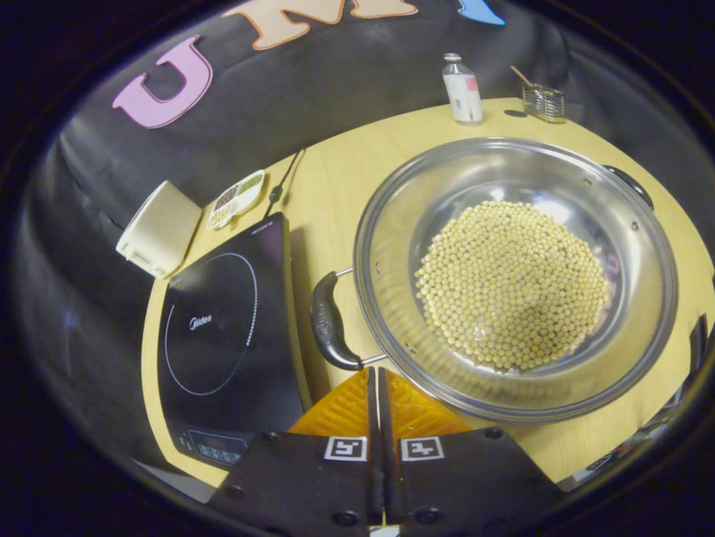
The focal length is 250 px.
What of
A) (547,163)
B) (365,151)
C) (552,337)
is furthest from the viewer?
(365,151)

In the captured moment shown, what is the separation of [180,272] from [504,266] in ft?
1.511

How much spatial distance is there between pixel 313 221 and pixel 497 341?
29.1 centimetres

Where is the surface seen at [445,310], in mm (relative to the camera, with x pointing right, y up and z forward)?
(75, -41, 193)

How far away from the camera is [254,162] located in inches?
20.99

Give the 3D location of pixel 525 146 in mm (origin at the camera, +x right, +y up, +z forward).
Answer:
(171, 148, 171)

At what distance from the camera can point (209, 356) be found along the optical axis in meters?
0.201

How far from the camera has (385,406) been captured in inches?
3.54

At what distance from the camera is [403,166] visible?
209mm

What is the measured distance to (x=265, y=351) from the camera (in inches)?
7.19

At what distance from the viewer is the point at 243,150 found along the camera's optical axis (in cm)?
49.1

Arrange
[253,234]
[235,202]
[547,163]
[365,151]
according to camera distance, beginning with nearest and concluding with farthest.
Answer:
[547,163] → [253,234] → [365,151] → [235,202]

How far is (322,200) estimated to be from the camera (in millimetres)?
365

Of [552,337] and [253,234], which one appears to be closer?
[552,337]

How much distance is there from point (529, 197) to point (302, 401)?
314 mm

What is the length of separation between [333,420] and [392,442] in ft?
0.096

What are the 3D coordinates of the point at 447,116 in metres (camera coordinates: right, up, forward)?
(0.196, 0.395, 0.409)

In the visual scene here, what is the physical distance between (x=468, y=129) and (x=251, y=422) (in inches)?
22.98

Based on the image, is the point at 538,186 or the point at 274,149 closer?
the point at 538,186

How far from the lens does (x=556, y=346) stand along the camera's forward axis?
5.26 inches

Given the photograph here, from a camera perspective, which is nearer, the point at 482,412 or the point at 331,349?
the point at 482,412

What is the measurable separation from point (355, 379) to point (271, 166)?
619mm

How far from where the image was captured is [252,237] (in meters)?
0.283
